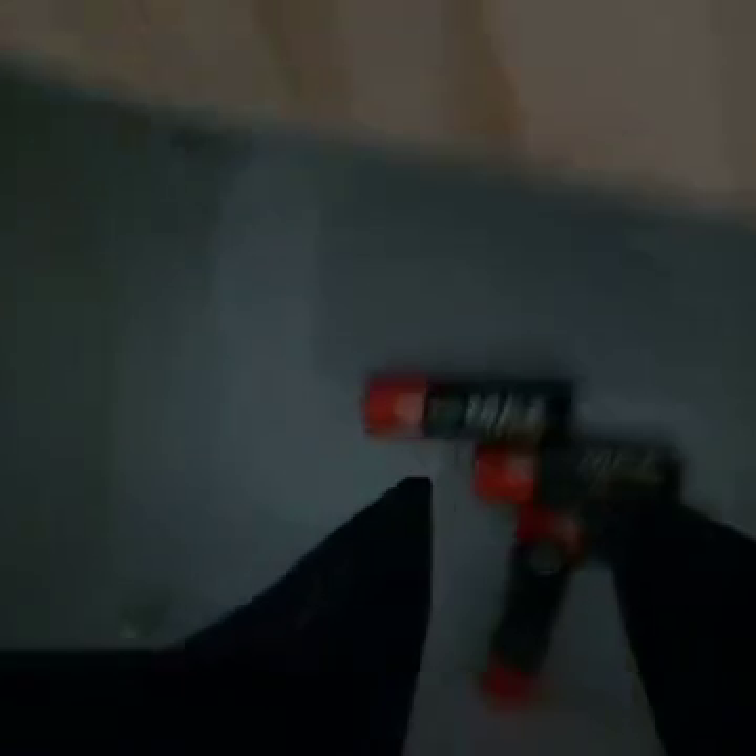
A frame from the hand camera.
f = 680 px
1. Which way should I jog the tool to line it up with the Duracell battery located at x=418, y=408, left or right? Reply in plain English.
Relative to the gripper, the Duracell battery located at x=418, y=408 is on the left.
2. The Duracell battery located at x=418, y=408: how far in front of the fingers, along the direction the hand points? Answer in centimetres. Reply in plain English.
In the gripper's forward direction, the gap from the tips to the Duracell battery located at x=418, y=408 measures 5.7 cm.
